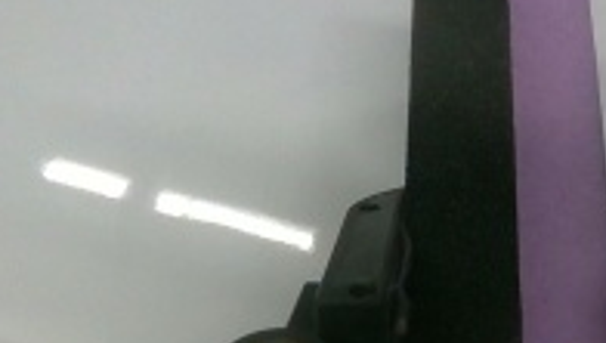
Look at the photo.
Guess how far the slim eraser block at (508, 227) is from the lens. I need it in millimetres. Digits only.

88

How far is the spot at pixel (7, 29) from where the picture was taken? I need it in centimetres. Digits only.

19.0

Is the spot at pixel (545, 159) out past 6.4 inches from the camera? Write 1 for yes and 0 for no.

0

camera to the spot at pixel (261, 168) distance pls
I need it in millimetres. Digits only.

161

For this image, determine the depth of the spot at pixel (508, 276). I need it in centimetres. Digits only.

8.5

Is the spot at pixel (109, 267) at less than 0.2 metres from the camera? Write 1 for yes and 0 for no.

1

